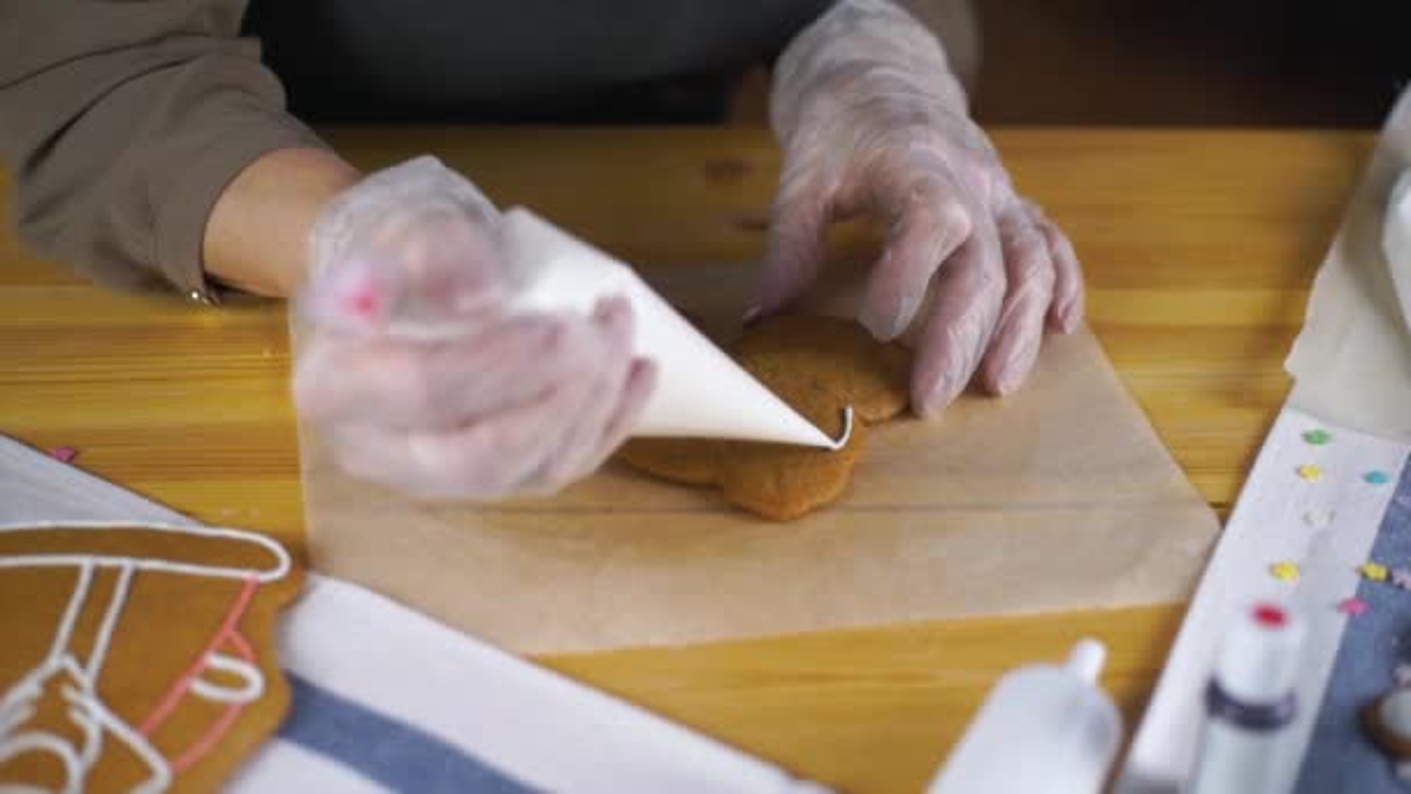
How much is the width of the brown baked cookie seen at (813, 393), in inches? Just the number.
3.7

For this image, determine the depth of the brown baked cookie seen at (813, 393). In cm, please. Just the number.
80.9

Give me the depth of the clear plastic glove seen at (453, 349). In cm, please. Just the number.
65.4

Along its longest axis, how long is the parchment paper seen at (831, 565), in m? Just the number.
0.315

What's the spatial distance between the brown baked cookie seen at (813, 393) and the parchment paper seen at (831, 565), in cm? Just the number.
9.0

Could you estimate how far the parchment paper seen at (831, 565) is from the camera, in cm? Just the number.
74.3

